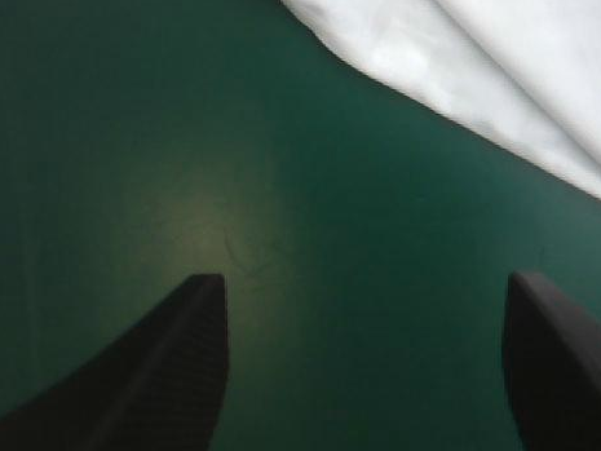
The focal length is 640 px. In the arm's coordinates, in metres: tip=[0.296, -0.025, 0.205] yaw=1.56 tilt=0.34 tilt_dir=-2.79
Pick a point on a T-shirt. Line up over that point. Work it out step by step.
T-shirt: at (562, 16)
Spot straight below the gripper: (409, 213)
Error right in the image: about 0.058 m
Error up in the image: about 0.073 m
Image right, in the arm's axes = (cos(yaw), sin(yaw)) = (cos(1.56), sin(1.56)) = (0.011, 1.000)
Image up, in the arm's axes = (-sin(yaw), cos(yaw)) = (-1.000, 0.011)
Move = error right * image right + error up * image up = 0.058 * (0.011, 1.000) + 0.073 * (-1.000, 0.011) = (-0.072, 0.059) m
New position = tip + move = (0.296, -0.025) + (-0.072, 0.059) = (0.224, 0.034) m
Length of the move = sqrt((-0.072)^2 + 0.059^2) = 0.093 m
Already lined up (within 0.02 m)? 0.093 >= 0.02, so no
